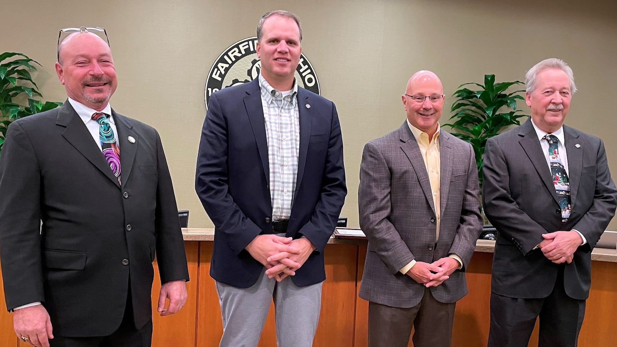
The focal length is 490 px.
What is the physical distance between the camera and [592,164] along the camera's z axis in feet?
7.91

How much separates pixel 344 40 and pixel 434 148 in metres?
2.71

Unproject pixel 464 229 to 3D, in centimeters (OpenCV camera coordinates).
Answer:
(71, 26, 224)

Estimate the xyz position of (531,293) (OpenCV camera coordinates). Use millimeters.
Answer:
(1047, 566, 2301)

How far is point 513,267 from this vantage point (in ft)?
7.70

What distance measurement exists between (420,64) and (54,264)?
13.5 feet

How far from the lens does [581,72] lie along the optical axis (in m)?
5.14

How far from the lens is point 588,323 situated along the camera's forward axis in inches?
105

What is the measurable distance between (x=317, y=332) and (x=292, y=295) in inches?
32.0

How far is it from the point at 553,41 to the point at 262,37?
4193 mm

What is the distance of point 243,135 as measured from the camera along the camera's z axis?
6.39 ft

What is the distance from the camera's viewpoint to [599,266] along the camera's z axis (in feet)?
8.71

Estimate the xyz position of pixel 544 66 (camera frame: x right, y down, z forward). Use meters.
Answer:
(1.20, -0.54, 2.48)

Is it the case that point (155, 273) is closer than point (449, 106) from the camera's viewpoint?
Yes

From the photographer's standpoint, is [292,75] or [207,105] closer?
[292,75]

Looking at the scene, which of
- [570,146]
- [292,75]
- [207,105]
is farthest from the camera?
[207,105]

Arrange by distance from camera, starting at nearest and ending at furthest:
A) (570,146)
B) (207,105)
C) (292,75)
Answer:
(292,75), (570,146), (207,105)

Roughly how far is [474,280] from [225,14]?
10.7ft

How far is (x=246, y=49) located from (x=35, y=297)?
11.4 feet

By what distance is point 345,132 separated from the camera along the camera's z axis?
4824 millimetres

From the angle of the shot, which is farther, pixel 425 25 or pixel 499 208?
pixel 425 25

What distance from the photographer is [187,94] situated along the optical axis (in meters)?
4.53

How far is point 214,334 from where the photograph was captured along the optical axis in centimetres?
264
